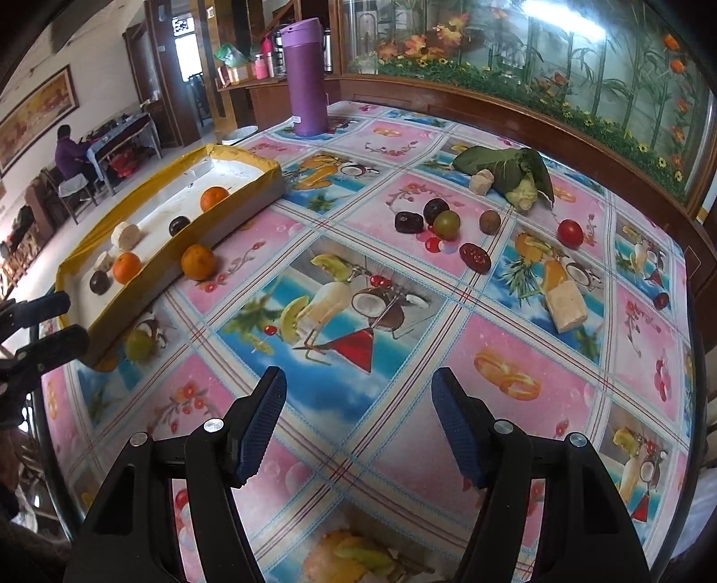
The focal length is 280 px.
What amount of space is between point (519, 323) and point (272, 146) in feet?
1.450

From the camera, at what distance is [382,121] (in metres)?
0.423

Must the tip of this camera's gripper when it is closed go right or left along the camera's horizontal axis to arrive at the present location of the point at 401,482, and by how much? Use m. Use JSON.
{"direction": "right", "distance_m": 0.024}

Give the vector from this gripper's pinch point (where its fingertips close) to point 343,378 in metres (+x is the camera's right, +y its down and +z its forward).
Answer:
(-0.009, 0.013, 0.038)

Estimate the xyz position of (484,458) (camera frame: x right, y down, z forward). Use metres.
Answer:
(0.036, 0.045, 0.063)

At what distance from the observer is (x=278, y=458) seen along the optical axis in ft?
0.449

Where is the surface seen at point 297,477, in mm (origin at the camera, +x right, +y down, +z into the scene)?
(-33, 101, 130)

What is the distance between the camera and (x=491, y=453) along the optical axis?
2.53 inches

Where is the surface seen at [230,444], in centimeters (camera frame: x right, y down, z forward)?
(-3.7, 4.2, 6.7)

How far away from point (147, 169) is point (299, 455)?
3.922 m

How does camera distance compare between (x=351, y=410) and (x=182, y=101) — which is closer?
(x=351, y=410)

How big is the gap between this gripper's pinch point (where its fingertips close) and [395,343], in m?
0.057

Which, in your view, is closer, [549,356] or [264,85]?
[549,356]

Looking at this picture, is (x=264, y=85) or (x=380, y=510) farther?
(x=264, y=85)

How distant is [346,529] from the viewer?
0.111 m

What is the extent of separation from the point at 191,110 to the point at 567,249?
417.6 cm

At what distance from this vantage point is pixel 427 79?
35.37 inches

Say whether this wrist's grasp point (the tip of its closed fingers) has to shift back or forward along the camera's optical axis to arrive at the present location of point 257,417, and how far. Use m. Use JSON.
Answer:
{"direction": "back", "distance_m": 0.047}

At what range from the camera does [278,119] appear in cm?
133.3

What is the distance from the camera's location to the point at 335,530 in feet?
0.363

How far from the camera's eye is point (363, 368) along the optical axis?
0.171 m

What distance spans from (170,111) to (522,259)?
4.085 meters

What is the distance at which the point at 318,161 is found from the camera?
1.129 ft

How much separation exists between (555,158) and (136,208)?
1.291 metres

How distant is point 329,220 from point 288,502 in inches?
9.27

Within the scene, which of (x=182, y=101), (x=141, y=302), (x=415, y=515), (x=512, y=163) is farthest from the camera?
(x=182, y=101)

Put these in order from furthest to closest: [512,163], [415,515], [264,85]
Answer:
1. [264,85]
2. [512,163]
3. [415,515]
